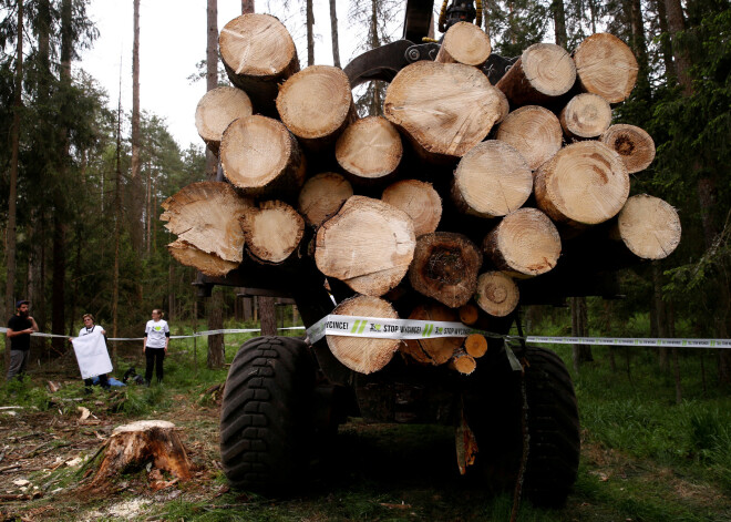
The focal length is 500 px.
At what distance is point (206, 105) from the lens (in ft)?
10.3

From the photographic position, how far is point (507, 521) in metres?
3.12

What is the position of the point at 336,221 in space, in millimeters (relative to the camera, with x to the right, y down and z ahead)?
(-157, -213, 2652)

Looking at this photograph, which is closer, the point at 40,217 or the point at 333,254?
the point at 333,254

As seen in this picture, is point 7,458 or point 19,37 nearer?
point 7,458

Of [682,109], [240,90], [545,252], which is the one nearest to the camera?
[545,252]

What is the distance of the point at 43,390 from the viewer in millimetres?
7629

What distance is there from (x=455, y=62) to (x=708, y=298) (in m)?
6.64

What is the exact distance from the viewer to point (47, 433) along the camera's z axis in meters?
5.67

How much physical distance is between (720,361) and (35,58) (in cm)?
1505

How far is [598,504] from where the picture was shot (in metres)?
3.63

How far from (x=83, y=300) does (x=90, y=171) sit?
9147mm

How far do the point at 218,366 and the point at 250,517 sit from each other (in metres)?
8.73

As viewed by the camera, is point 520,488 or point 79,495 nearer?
point 520,488

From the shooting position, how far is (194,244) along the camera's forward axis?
2.80 metres

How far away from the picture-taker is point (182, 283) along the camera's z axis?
18.2 metres

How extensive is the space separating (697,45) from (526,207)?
614 centimetres

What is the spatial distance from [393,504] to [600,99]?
302 cm

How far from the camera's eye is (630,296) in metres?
9.38

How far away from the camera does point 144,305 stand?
48.9 feet

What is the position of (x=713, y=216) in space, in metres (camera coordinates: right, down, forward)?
(5.05, -0.64, 7.18)

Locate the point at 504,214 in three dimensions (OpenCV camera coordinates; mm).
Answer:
(746, -250, 2658)

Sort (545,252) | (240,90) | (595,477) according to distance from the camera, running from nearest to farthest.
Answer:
(545,252)
(240,90)
(595,477)
